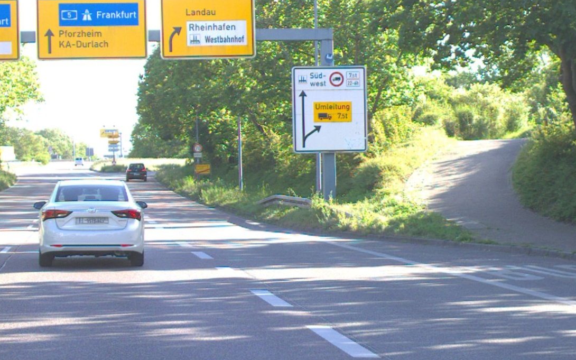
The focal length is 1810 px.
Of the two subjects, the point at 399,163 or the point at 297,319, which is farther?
the point at 399,163

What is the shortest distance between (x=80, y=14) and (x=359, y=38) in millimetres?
11848

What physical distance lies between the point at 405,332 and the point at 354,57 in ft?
153

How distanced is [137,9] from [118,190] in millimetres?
28614

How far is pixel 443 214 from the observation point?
144 ft

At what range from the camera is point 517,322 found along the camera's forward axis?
736 inches

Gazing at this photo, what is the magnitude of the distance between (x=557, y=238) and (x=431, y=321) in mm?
19266

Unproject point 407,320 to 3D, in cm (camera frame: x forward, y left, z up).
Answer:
(1877, -124, -145)

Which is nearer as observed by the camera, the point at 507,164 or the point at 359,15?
the point at 507,164

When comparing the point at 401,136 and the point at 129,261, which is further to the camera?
the point at 401,136

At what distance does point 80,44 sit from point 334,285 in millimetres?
33954

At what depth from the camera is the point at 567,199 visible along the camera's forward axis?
148ft

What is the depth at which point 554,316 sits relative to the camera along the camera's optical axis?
63.6 feet

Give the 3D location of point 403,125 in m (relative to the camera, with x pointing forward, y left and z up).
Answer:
(66.99, -4.27, 2.02)

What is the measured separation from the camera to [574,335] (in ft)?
56.3

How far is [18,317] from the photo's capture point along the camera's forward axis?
61.6 feet

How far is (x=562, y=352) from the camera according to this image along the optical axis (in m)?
15.5

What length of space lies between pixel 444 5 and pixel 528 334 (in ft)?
92.7

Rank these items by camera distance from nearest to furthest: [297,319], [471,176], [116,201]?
[297,319]
[116,201]
[471,176]

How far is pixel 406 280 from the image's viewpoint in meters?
25.5

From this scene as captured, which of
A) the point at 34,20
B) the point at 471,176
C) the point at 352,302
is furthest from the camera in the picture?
the point at 34,20

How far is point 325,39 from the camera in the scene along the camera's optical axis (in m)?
67.1

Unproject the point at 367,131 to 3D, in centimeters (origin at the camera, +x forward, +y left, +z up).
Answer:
(5835, -255, 154)
